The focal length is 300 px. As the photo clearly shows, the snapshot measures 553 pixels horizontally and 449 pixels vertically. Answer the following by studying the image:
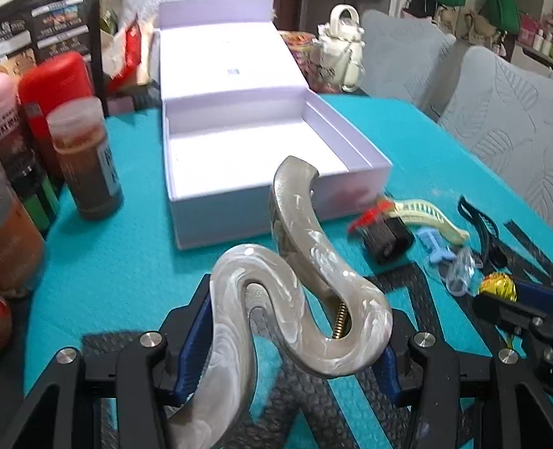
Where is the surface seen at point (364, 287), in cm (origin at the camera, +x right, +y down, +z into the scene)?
(2.9, 2.1, 9.5)

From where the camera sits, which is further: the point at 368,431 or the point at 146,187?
the point at 146,187

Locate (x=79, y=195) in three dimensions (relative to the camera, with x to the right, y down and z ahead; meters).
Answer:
(-0.200, -0.026, 0.256)

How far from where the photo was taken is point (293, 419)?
0.552ft

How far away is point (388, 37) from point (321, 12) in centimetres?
272.1

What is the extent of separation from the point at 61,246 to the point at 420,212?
38.3 cm

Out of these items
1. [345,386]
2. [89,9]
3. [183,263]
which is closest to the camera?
[345,386]

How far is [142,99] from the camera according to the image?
0.436 metres

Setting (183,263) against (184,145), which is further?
(184,145)

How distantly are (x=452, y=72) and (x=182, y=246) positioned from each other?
32.09 inches

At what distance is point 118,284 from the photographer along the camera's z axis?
23.3cm

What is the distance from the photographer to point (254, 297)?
0.102 metres

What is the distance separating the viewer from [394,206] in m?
0.294

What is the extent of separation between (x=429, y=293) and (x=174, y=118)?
386mm

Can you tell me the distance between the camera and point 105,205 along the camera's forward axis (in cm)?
27.7

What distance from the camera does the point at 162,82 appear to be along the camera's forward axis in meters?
0.382

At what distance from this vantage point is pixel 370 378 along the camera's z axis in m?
0.191

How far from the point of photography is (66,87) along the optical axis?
26.4cm

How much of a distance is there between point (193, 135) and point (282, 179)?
33.2cm

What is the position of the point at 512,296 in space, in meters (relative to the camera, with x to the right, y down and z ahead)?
(0.148, 0.049, 0.142)

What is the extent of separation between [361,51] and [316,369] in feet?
2.285

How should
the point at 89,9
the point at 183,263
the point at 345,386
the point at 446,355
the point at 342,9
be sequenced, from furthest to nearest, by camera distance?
the point at 342,9 > the point at 89,9 > the point at 183,263 > the point at 345,386 > the point at 446,355
